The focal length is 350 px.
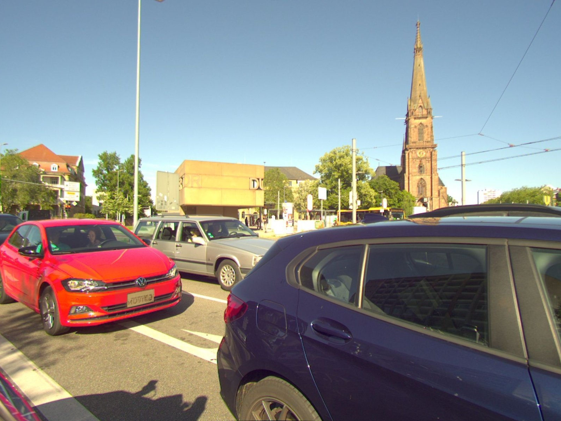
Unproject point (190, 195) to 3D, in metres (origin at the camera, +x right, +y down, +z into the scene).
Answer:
(-9.66, -1.60, 37.58)

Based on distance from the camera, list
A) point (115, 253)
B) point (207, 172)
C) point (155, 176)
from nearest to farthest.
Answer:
point (115, 253), point (155, 176), point (207, 172)

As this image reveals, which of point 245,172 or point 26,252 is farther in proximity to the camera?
point 245,172

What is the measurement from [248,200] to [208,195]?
455 centimetres

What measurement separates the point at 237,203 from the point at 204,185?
4152 mm

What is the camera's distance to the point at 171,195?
49.6ft

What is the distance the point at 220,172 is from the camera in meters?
38.9

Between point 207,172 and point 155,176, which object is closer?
point 155,176

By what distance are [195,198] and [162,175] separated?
2343 centimetres

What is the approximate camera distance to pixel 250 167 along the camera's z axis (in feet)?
132

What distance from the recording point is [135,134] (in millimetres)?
16229

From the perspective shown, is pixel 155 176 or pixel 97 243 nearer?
pixel 97 243

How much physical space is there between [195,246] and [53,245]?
2546 millimetres

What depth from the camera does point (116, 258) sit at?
188 inches

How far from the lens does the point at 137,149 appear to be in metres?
16.3

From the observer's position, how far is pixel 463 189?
30107mm

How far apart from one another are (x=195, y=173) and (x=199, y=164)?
1069 mm

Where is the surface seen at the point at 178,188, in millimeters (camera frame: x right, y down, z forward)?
(-4522, -961, 15465)

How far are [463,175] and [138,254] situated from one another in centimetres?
3090

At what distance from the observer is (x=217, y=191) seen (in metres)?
38.8

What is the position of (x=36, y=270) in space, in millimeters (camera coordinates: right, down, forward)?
(-3191, 762, 4559)

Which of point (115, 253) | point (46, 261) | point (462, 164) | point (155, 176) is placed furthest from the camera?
point (462, 164)

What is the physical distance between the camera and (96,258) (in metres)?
4.61
